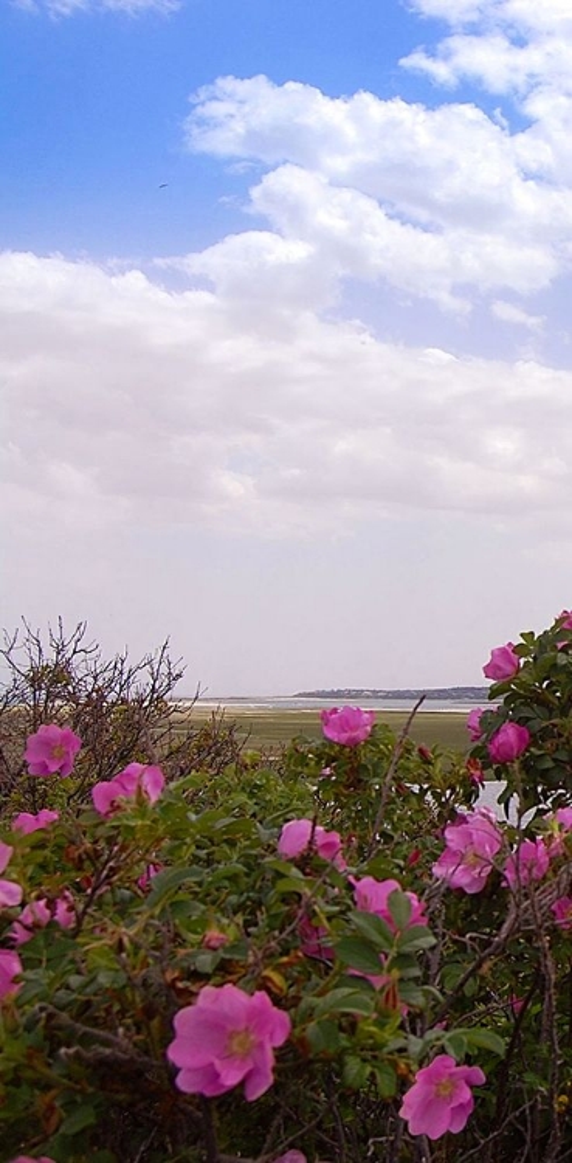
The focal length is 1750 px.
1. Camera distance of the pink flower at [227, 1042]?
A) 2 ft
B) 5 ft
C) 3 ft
C) 3 ft
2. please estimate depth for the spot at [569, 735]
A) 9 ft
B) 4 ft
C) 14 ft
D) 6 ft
B) 4 ft
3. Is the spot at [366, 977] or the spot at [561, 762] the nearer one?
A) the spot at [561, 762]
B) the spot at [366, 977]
B) the spot at [366, 977]
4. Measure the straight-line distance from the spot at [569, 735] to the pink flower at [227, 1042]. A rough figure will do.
1 ft.
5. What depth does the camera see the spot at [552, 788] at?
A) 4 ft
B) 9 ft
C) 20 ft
A) 4 ft
